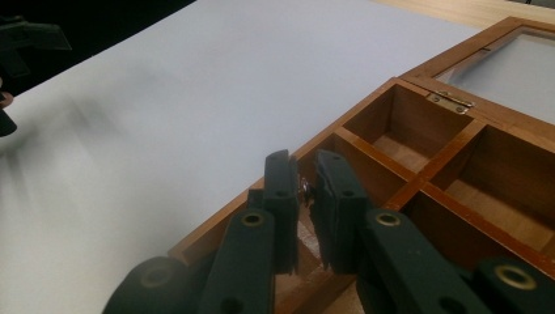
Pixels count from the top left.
Quick one: depth of the spot at pixel (375,58)?
Answer: 30.0 centimeters
Has the spot at pixel (24,301) got more than 40 centimeters of space between it and the camera?
Answer: No
farther from camera: the spot at pixel (335,47) or the spot at pixel (237,134)?
Answer: The spot at pixel (335,47)
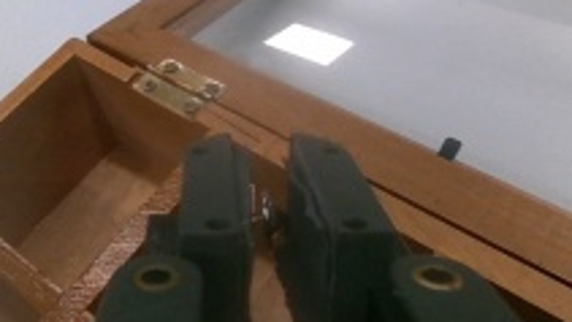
Quick one: depth of the spot at pixel (519,133)?
Answer: 20.6 centimeters
Has the spot at pixel (77,101) got more than 30 centimeters of space between it and the camera?
Answer: No
farther from camera: the spot at pixel (565,115) or the spot at pixel (310,293)?
Answer: The spot at pixel (565,115)
